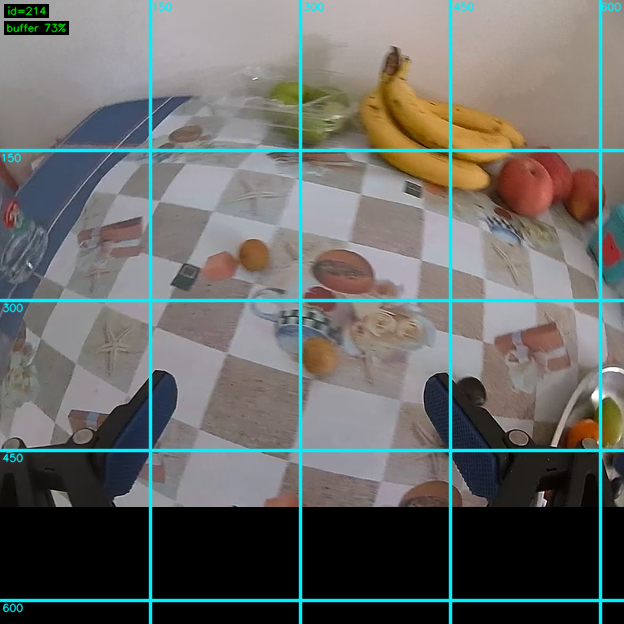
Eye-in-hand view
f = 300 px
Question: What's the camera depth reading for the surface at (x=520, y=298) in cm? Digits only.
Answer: 23

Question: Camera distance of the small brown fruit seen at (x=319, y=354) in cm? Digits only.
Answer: 19

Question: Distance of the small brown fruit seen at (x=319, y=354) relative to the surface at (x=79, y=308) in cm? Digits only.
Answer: 23

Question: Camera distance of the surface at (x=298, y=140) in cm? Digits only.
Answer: 34

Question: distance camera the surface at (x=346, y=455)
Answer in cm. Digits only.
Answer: 16

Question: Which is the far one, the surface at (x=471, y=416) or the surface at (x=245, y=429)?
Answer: surface at (x=245, y=429)

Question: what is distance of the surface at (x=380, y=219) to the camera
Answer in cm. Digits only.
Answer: 28

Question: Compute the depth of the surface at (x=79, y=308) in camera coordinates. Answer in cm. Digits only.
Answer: 22

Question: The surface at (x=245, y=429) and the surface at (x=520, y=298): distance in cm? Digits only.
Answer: 27

